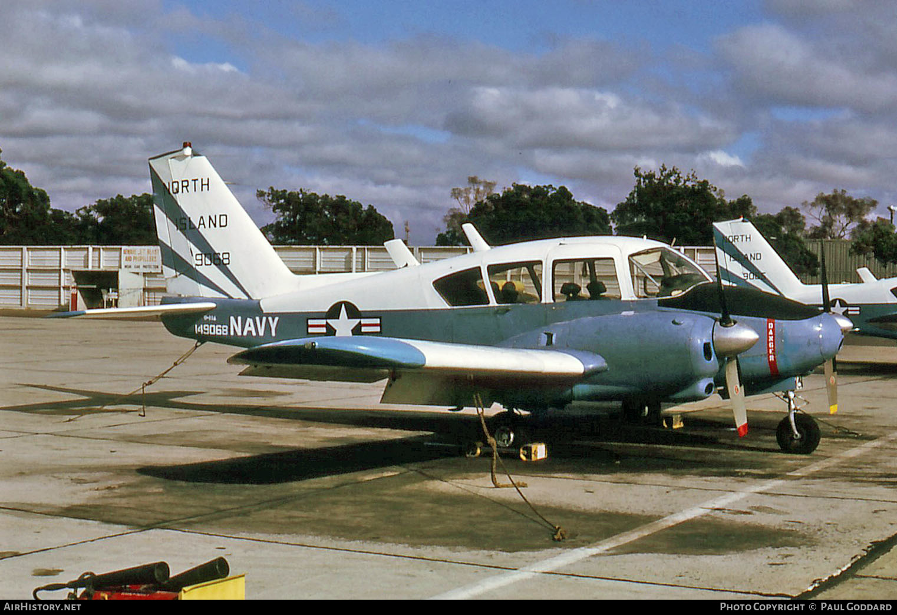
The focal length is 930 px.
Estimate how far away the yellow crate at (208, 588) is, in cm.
435.5
